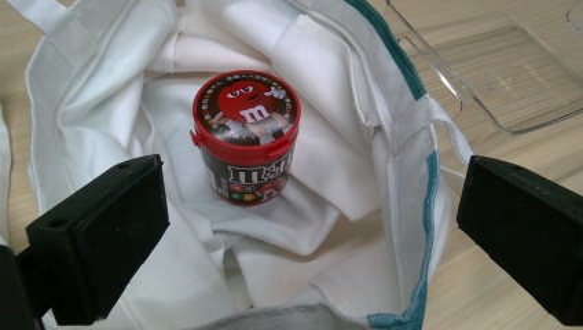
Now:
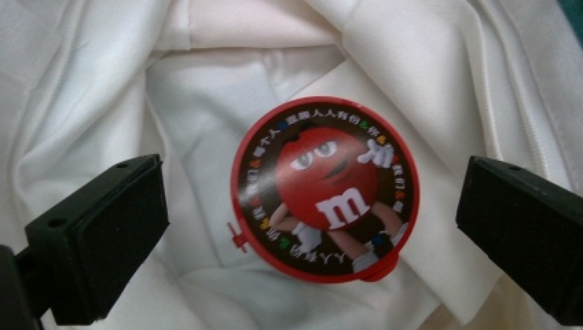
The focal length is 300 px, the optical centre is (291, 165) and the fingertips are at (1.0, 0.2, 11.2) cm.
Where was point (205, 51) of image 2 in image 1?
[184, 76]
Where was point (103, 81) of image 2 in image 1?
[118, 74]
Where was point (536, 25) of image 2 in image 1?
[371, 44]
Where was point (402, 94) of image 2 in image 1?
[309, 91]
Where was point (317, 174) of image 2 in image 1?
[241, 99]
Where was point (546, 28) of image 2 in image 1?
[375, 44]
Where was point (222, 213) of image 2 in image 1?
[189, 176]
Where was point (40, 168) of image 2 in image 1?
[74, 116]
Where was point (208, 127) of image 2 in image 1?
[182, 122]
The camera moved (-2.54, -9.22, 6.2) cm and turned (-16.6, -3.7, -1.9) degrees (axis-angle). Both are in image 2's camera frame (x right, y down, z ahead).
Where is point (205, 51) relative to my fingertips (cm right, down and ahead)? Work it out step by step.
Match in image 1: (184, 76)
Lens distortion: small
Corrected for the turn = (184, 76) rotated by (16.6, 3.7, 1.9) degrees = (197, -31)
Disparity in y = -31 − 51 = -82 px
Pixels from centre = -31 − 165 = -196 px
Depth = (focal length × move down − pixels from centre × move ahead) / disparity = (300 × (-9.22) − (-196) × 6.2) / (-82) = (-2766 − (-1215.2)) / (-82) = -1550.8 / (-82) = 18.9 cm
Right of the camera = (x − centre x) × depth / focal length = (205 − 291) × 18.9 / 300 = -5.4 cm
Down from the camera = (y − centre y) × depth / focal length = (51 − 165) × 18.9 / 300 = -7.2 cm
Offset = (right, down, depth) − fingertips = (-5.4, -7.2, 18.9) − (1.0, 0.2, 11.2) = (-6.4, -7.4, 7.7) cm
Between the fingers? no
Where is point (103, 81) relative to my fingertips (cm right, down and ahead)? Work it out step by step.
Match in image 1: (118, 74)
Lens distortion: small
Corrected for the turn = (118, 74) rotated by (16.6, 3.7, 1.9) degrees = (125, -34)
Disparity in y = -34 − 81 = -115 px
Pixels from centre = -34 − 165 = -199 px
Depth = (focal length × move down − pixels from centre × move ahead) / disparity = (300 × (-9.22) − (-199) × 6.2) / (-115) = (-2766 − (-1233.8)) / (-115) = -1532.2 / (-115) = 13.3 cm
Right of the camera = (x − centre x) × depth / focal length = (103 − 291) × 13.3 / 300 = -8.3 cm
Down from the camera = (y − centre y) × depth / focal length = (81 − 165) × 13.3 / 300 = -3.7 cm
Offset = (right, down, depth) − fingertips = (-8.3, -3.7, 13.3) − (1.0, 0.2, 11.2) = (-9.3, -3.9, 2.1) cm
Between the fingers? no
